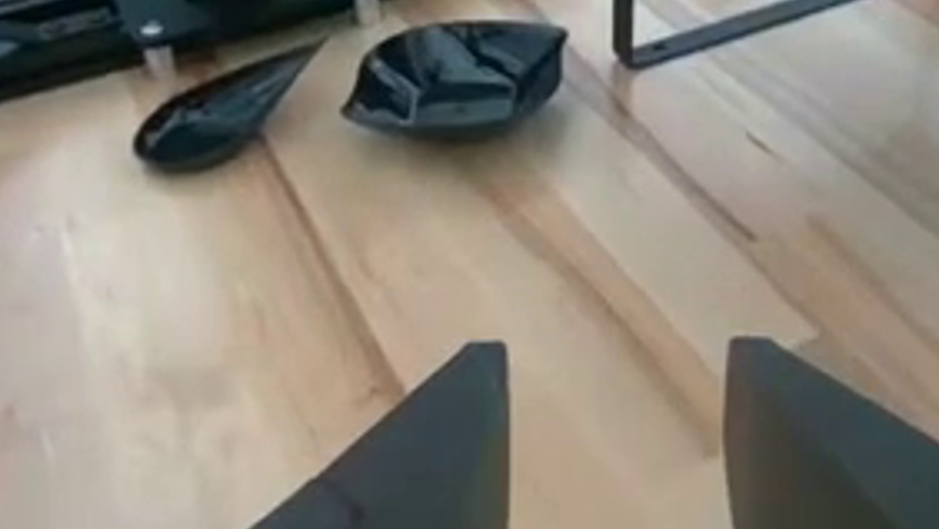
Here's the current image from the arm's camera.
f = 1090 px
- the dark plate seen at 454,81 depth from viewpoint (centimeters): 46.1
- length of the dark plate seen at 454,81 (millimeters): 87
